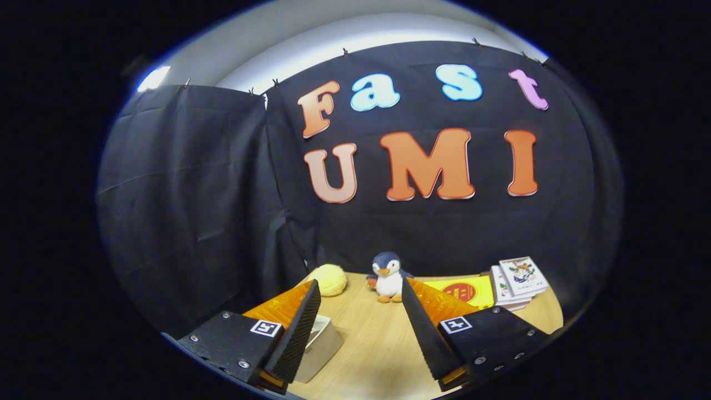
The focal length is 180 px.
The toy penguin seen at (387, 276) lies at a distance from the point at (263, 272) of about 0.753 m.
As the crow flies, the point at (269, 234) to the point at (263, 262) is 0.200 m.
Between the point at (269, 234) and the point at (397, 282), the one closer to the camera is the point at (397, 282).
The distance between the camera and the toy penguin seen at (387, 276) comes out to 0.597 m.
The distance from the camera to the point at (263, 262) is 0.912 m.
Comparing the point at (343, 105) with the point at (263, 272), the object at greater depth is the point at (263, 272).
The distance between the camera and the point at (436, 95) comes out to 0.570 m.
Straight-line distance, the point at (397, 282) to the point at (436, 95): 0.856 m.
